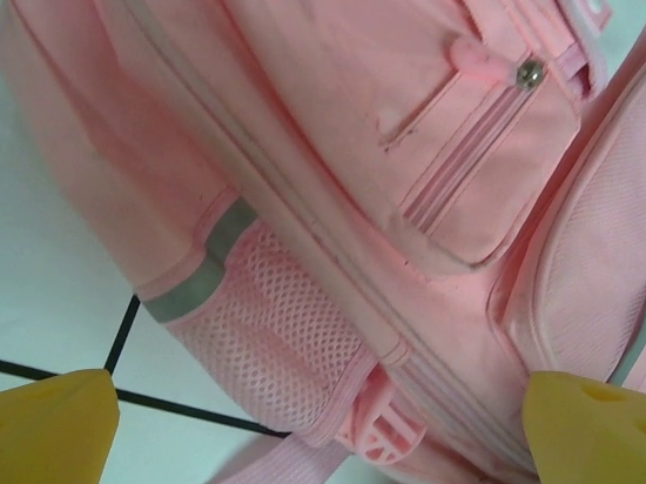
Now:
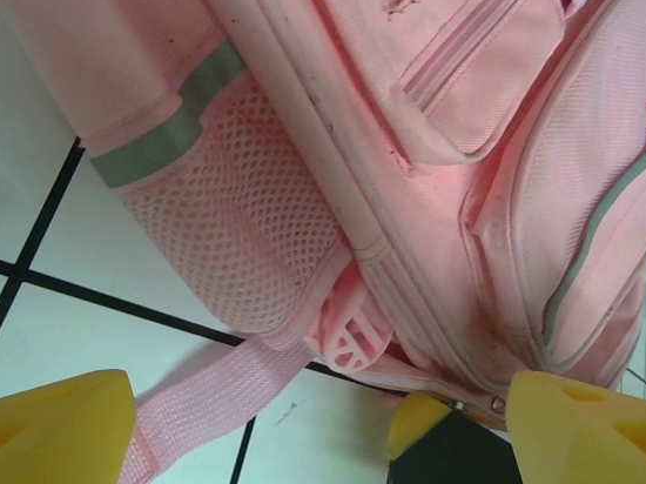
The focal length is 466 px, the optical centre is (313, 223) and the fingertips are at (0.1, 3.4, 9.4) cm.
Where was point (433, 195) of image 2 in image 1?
[456, 294]
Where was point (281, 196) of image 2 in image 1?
[305, 312]
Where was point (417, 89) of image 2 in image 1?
[419, 212]
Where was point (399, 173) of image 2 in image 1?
[416, 279]
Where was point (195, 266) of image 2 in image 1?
[230, 382]
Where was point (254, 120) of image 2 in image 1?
[274, 252]
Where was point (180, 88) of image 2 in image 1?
[206, 239]
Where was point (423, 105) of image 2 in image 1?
[425, 225]
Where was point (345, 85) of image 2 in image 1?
[350, 217]
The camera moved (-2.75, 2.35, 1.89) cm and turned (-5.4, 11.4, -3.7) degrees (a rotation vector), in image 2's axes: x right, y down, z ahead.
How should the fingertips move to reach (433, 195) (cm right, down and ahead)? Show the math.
Same point in image 1: (456, 294)
Lens distortion: small
Without the rotation = (456, 294) rotated by (5.4, -11.4, 3.7) degrees = (355, 253)
Disparity in x = 355 - 433 = -78 px
Pixels from centre = 355 - 313 = 42 px
Depth = (focal length * move right - pixels from centre * move ahead) / disparity = (466 * (-2.75) - 42 * 1.89) / (-78) = (-1281.5 - 79.38) / (-78) = -1360.88 / (-78) = 17.4 cm
Right of the camera = (x - centre x) * depth / focal length = (433 - 313) * 17.4 / 466 = 4.5 cm
Down from the camera = (y - centre y) * depth / focal length = (195 - 223) * 17.4 / 466 = -1.0 cm
Offset = (right, down, depth) - fingertips = (4.5, -1.0, 17.4) - (0.1, 3.4, 9.4) = (4.4, -4.4, 8.0) cm
Would the fingertips close on that exact spot? no
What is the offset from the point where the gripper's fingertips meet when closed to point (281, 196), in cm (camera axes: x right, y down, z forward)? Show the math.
Same point in image 1: (305, 312)
Lens distortion: small
Without the rotation = (305, 312) rotated by (5.4, -11.4, 3.7) degrees = (207, 265)
Disparity in x = 207 - 281 = -74 px
Pixels from centre = 207 - 313 = -106 px
Depth = (focal length * move right - pixels from centre * move ahead) / disparity = (466 * (-2.75) - (-106) * 1.89) / (-74) = (-1281.5 - (-200.34)) / (-74) = -1081.16 / (-74) = 14.6 cm
Right of the camera = (x - centre x) * depth / focal length = (281 - 313) * 14.6 / 466 = -1.0 cm
Down from the camera = (y - centre y) * depth / focal length = (196 - 223) * 14.6 / 466 = -0.8 cm
Offset = (right, down, depth) - fingertips = (-1.0, -0.8, 14.6) - (0.1, 3.4, 9.4) = (-1.1, -4.2, 5.2) cm
Would the fingertips close on that exact spot? no
